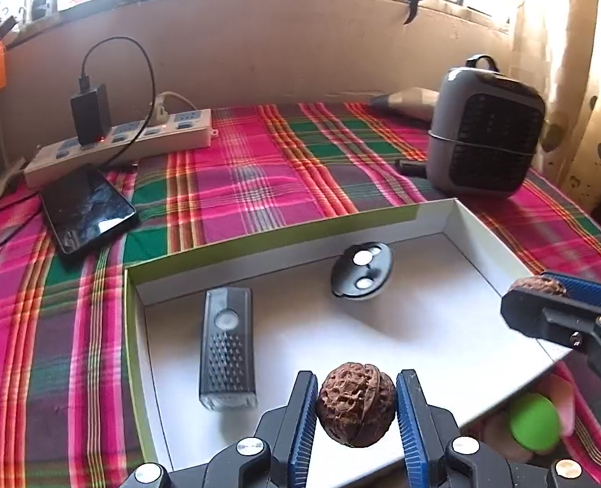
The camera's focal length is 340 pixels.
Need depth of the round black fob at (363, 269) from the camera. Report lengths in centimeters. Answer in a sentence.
The camera sees the round black fob at (363, 269) at a depth of 20.9 cm.
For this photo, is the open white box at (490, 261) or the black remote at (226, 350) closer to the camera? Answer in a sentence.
The nearer to the camera, of the open white box at (490, 261) and the black remote at (226, 350), is the black remote.
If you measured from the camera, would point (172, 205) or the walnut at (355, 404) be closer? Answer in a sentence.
Of point (172, 205) and the walnut at (355, 404), nearest the camera position is the walnut at (355, 404).
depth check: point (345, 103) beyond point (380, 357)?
Yes
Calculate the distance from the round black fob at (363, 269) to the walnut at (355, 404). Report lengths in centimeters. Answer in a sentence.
As the crow flies, the round black fob at (363, 269) to the walnut at (355, 404) is 11.8 cm.
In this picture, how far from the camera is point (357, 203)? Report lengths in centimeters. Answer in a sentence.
The depth of point (357, 203) is 30.5 cm.
